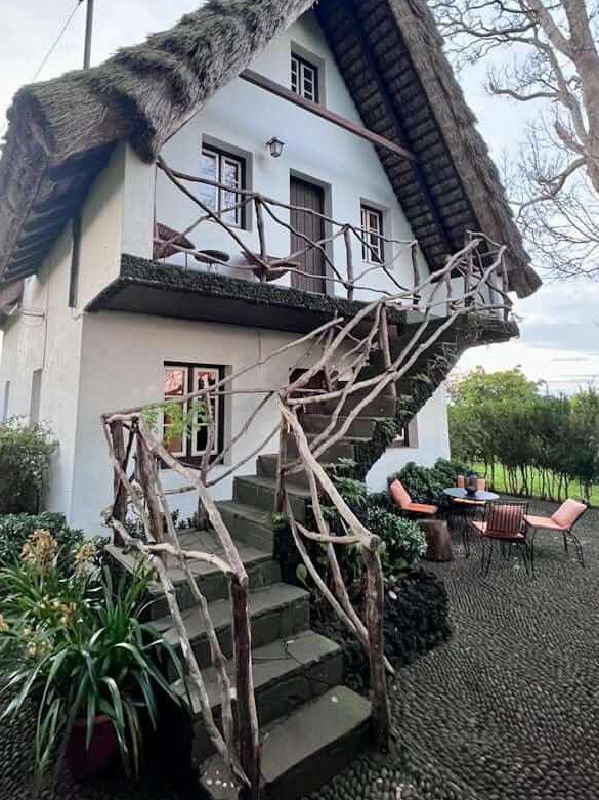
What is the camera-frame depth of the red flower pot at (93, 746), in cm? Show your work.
Edges: (96, 717), (96, 777)
Physical size across the line of sight: about 29.6 cm
Size in pixels = 777 - 717 = 60 px
Focal length: about 440 px
Distance from the camera = focal length * physical size / size in pixels = 440 * 29.6 / 60 = 217.1 cm
